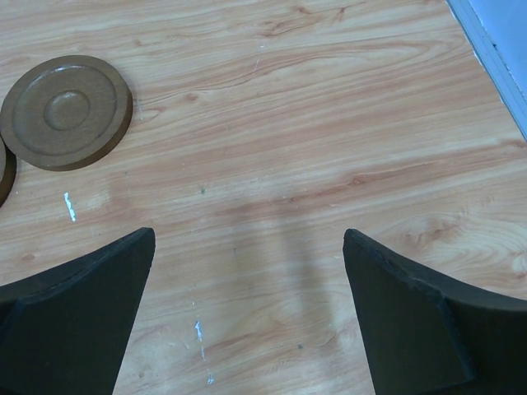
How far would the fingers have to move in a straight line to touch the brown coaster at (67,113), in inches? 8.7
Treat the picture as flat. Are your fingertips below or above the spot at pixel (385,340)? above
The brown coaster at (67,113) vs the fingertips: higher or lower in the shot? higher
